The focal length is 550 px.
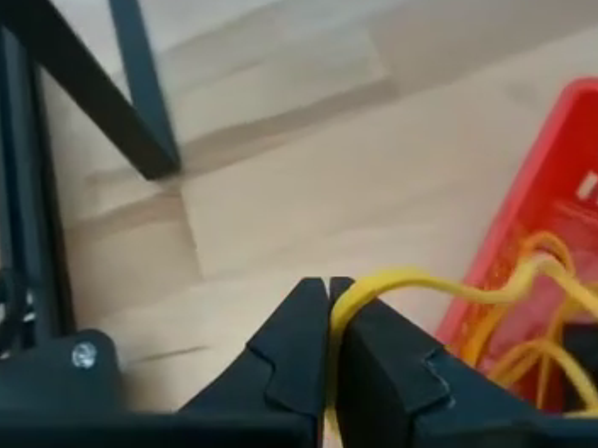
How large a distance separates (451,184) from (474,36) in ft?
0.240

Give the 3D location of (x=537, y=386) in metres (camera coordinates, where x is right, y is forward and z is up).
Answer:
(0.078, 0.186, -0.053)

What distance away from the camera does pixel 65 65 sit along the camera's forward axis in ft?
0.549

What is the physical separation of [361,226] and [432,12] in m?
0.110

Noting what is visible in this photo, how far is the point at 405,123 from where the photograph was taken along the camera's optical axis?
0.779 ft

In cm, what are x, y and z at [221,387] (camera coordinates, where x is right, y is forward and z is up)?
(-0.9, 6.4, -1.9)

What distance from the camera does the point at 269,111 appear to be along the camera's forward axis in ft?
0.826

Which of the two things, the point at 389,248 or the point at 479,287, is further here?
the point at 389,248

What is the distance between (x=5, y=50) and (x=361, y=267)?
211 mm

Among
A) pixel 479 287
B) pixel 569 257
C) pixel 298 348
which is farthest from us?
pixel 569 257

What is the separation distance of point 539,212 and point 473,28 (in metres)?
0.100

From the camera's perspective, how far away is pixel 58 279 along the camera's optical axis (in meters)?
0.230

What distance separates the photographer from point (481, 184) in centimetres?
22.2

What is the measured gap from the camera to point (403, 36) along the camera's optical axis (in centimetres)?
25.3

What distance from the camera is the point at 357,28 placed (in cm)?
25.9

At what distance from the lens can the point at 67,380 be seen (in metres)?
0.197

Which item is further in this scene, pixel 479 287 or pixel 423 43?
pixel 423 43

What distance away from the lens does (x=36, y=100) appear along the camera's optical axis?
0.269 metres

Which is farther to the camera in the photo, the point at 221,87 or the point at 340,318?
the point at 221,87

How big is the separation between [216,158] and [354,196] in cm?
6.5

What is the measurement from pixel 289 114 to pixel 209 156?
41 millimetres

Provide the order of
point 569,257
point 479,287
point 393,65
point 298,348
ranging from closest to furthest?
point 298,348 < point 479,287 < point 569,257 < point 393,65

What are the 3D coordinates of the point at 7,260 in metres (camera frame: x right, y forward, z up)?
(-0.124, 0.227, -0.015)
